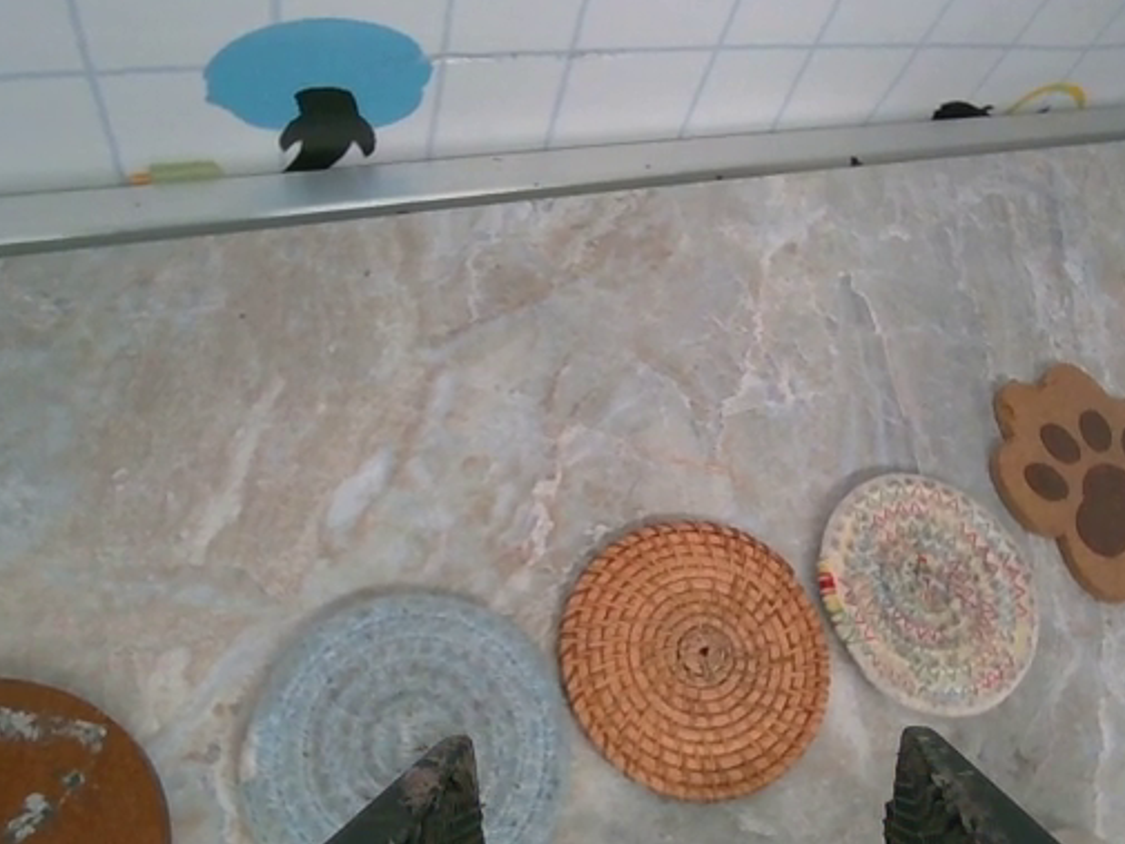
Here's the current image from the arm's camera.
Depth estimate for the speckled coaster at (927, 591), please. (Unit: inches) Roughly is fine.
15 inches
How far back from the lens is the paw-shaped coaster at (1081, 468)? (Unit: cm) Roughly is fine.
43 centimetres
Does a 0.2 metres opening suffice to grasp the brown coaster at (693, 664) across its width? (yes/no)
yes
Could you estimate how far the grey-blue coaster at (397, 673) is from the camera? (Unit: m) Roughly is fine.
0.30 metres
